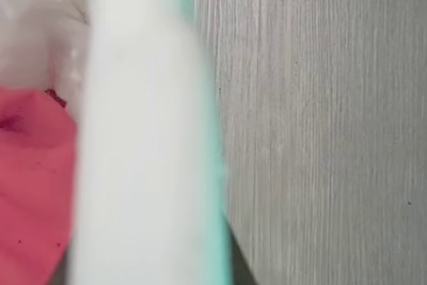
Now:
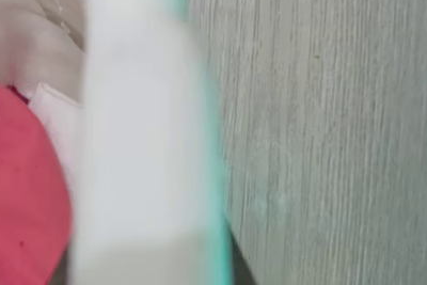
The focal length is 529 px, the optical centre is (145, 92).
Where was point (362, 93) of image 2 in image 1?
[325, 84]
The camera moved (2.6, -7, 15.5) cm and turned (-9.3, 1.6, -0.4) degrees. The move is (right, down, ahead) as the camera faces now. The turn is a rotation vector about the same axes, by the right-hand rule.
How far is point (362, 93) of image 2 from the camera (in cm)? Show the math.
Same point in image 1: (325, 84)
Lens distortion: small
With the camera's turn undone = (325, 84) rotated by (9.3, -1.6, 0.4) degrees = (312, -1)
Shift in y = -1 − 93 = -94 px
Pixels from centre = -1 − 92 = -93 px
Depth = (focal length × move down − pixels from centre × move ahead) / shift = (529 × (-7) − (-93) × 15.5) / (-94) = (-3703 − (-1441.5)) / (-94) = -2261.5 / (-94) = 24.1 cm
